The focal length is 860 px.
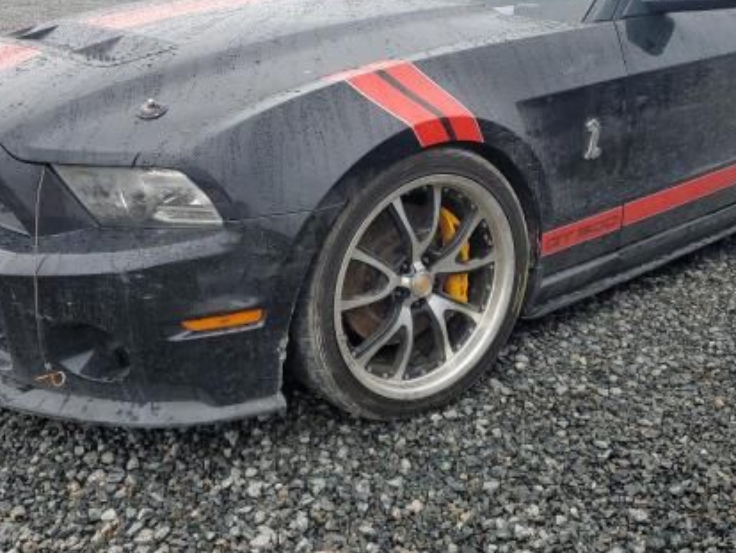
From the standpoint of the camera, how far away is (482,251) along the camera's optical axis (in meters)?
2.37

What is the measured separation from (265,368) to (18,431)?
2.39ft

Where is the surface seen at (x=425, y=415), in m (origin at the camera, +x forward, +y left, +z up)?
(2.30, -0.16, -0.37)

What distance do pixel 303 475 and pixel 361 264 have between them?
55 centimetres

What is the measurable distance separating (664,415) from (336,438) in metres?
0.88

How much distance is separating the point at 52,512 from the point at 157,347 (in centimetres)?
45

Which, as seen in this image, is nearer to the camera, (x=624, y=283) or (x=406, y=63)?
(x=406, y=63)

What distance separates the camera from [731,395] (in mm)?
2381

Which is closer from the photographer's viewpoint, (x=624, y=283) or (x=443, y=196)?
(x=443, y=196)

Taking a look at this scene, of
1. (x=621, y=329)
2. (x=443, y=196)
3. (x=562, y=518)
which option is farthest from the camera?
(x=621, y=329)

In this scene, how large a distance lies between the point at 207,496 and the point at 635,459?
1035 millimetres

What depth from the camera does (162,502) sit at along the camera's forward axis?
6.51 feet

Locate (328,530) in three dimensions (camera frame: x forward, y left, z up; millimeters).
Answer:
(1888, 86, -553)

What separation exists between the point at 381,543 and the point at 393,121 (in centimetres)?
94

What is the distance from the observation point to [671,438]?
2188mm

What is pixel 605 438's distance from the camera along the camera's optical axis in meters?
2.19

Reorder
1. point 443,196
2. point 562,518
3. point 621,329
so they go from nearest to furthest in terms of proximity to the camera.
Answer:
point 562,518 → point 443,196 → point 621,329

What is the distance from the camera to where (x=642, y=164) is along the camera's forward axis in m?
2.59

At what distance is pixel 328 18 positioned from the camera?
2.34 meters

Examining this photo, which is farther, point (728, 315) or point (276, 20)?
point (728, 315)

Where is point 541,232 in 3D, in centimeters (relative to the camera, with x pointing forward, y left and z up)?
(239, -49, 13)

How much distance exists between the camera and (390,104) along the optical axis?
2.00 meters

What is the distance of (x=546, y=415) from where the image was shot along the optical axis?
229 centimetres
